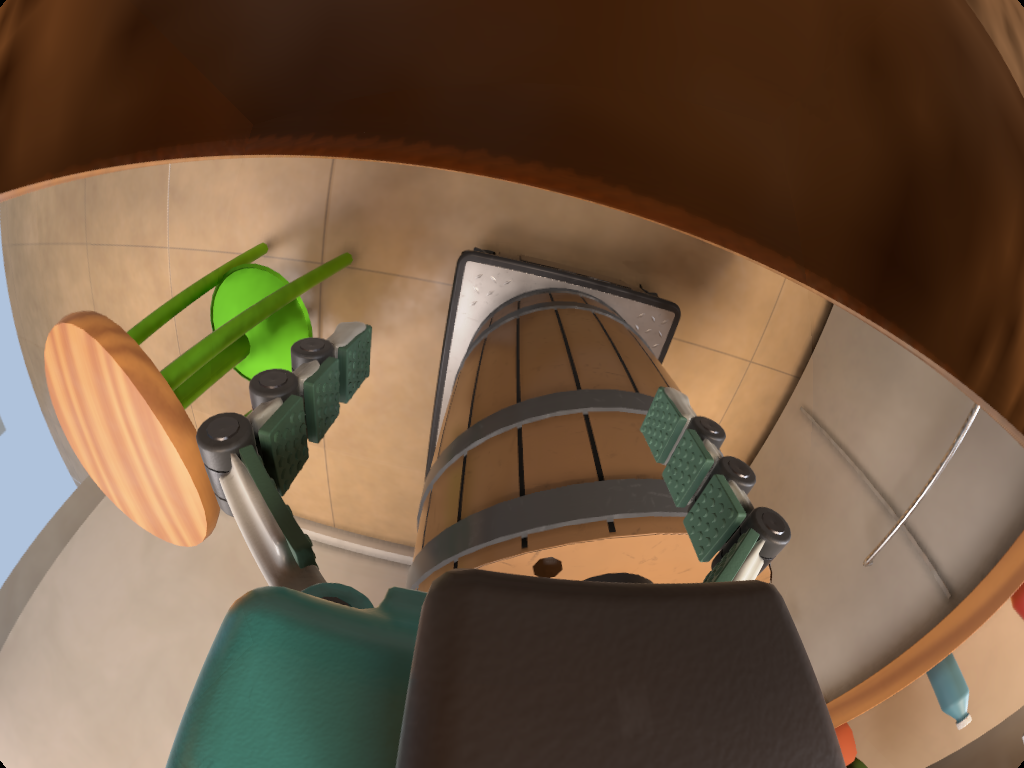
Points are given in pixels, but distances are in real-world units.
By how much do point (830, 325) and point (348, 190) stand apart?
133.0 cm

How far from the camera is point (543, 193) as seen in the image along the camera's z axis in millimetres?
777

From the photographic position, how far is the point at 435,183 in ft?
2.512

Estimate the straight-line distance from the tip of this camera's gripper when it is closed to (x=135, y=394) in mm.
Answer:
422

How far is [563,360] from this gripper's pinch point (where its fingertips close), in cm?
27.0

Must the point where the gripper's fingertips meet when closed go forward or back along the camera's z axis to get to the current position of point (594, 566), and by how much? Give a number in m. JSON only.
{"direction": "forward", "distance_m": 0.084}

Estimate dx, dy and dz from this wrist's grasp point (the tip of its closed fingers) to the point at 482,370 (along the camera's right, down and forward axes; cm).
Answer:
(-3.8, -1.5, 33.1)

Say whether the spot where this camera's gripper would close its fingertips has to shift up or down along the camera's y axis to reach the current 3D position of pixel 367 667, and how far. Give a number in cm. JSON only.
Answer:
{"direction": "down", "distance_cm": 3.1}

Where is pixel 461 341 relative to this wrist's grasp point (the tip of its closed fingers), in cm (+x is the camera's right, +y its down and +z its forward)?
(-10.5, -8.6, 63.1)

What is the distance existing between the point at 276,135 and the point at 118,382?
1.586ft

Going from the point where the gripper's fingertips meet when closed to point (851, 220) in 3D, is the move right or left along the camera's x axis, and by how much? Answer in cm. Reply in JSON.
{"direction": "right", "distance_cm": 2.7}

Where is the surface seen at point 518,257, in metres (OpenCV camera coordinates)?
(0.014, -0.264, 0.770)

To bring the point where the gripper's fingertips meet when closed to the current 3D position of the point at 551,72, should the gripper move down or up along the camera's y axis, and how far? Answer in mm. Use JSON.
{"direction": "up", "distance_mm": 18}

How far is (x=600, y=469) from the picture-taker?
0.883 ft

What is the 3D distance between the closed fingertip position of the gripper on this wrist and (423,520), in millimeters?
253

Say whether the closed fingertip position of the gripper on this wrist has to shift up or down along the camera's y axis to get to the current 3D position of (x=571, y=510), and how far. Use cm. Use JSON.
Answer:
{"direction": "down", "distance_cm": 8.3}

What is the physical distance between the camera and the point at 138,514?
382mm

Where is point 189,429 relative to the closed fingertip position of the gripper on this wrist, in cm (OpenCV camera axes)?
(-36.7, 5.3, 17.5)

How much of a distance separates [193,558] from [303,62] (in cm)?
172.7

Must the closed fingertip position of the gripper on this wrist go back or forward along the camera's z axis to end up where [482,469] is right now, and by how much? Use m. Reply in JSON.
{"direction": "forward", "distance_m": 0.162}
